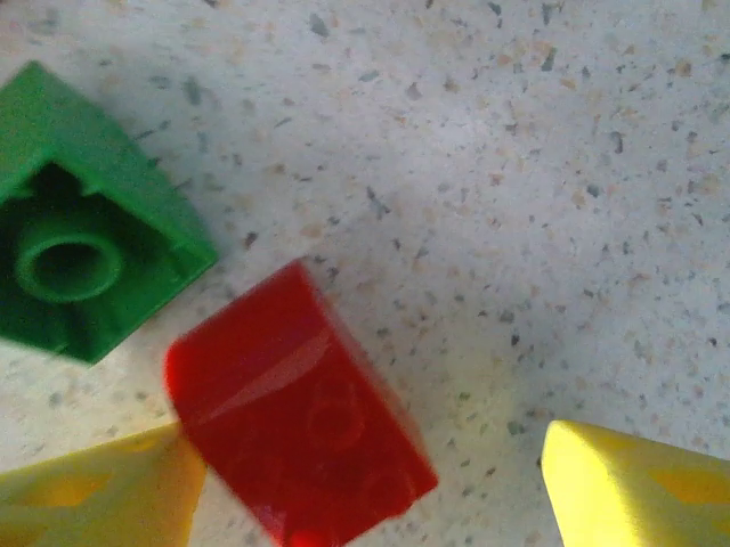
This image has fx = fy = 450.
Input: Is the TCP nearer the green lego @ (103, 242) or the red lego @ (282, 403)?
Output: the red lego
